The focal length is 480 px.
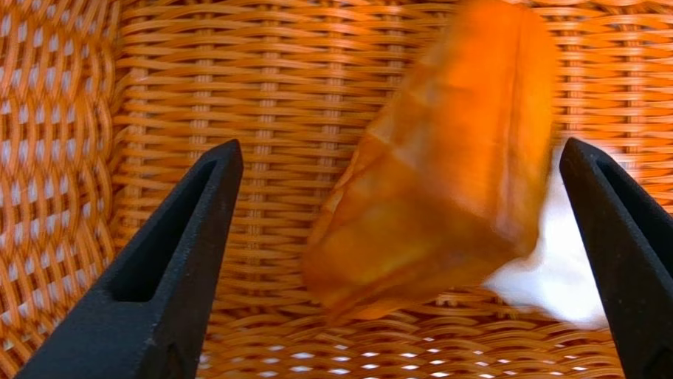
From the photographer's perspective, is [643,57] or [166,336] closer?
[166,336]

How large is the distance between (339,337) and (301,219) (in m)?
0.05

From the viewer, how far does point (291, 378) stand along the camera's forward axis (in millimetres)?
160

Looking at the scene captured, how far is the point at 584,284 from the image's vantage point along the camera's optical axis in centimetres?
16.3

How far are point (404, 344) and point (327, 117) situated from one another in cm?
8.9

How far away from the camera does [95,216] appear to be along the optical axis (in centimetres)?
17.7

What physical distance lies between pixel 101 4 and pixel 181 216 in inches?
4.45

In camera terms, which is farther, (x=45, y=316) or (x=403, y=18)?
(x=403, y=18)

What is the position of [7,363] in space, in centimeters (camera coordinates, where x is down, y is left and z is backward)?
(5.0, 9.5, -14.2)

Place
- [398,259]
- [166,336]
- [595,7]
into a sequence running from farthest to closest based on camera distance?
1. [595,7]
2. [398,259]
3. [166,336]

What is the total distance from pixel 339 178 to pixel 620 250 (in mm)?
103

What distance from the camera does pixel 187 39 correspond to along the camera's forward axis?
0.18m

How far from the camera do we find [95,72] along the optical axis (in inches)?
6.84

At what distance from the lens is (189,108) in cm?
18.5

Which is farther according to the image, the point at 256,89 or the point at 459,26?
the point at 256,89

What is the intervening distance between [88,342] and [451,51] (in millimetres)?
127

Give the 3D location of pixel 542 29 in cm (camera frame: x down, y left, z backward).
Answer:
(-5.6, -7.2, -16.2)

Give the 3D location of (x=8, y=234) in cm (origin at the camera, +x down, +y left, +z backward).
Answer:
(1.3, 9.9, -14.8)

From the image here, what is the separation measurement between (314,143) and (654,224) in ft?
0.39

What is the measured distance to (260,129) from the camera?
0.18 meters

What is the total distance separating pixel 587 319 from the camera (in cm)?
17.0

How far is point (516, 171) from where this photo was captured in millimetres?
142

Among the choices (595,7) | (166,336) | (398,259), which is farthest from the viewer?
(595,7)
